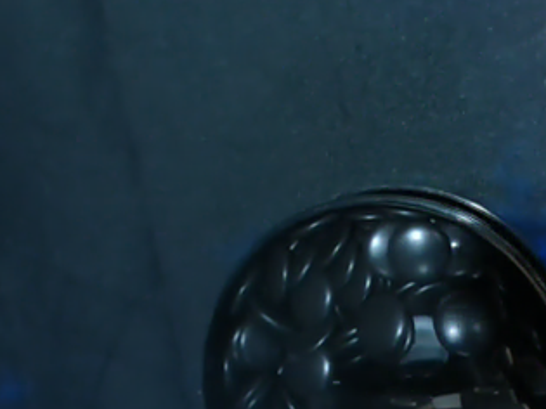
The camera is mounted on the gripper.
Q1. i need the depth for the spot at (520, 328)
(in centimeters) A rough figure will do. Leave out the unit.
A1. 25

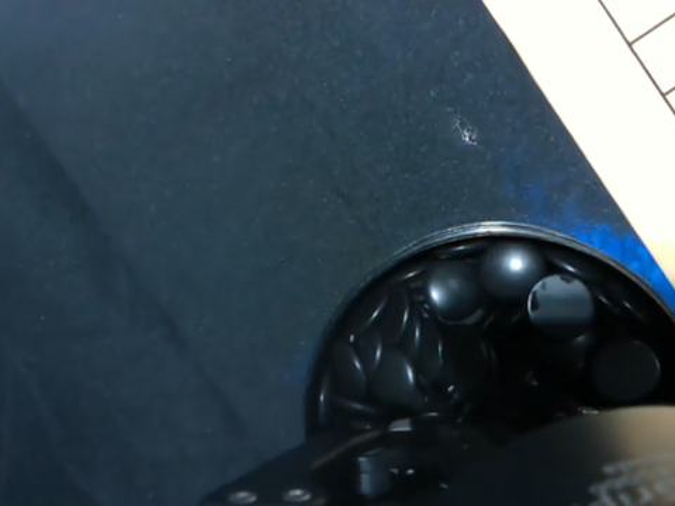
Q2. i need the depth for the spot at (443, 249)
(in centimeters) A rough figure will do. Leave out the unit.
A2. 21

